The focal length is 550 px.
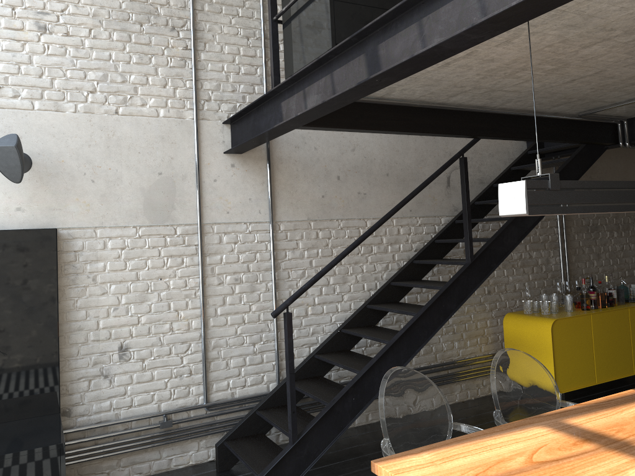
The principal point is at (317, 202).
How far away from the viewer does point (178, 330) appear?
395 centimetres

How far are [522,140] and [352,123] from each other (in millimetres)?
1604

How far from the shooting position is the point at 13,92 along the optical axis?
3.58 m

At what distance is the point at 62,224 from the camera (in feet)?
12.0

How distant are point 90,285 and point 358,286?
2.11m

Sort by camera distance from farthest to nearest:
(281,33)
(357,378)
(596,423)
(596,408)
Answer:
1. (281,33)
2. (357,378)
3. (596,408)
4. (596,423)

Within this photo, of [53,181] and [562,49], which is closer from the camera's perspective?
[562,49]

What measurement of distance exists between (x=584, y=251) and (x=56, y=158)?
5293 mm

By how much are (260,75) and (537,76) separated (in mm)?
2115

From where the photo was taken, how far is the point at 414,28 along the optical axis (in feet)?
7.21

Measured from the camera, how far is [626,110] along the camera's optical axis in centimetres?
440

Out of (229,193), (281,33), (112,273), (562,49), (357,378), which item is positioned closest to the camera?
(562,49)

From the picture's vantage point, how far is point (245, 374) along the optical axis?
13.6 feet

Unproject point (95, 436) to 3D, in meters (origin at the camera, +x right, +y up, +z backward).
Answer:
(-1.47, -1.54, -3.62)

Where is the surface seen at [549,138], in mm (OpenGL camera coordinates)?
(1845, 509, -4372)

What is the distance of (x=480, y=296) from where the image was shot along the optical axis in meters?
5.28

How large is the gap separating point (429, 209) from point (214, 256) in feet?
6.79

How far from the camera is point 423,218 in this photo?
5030 millimetres

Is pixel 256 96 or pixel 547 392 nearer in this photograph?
pixel 547 392

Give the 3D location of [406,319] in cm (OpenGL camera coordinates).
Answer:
(79, -104, -486)

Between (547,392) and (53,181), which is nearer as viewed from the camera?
(547,392)

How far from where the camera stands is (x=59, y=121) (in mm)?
3690

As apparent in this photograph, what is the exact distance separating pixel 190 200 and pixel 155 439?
5.52ft
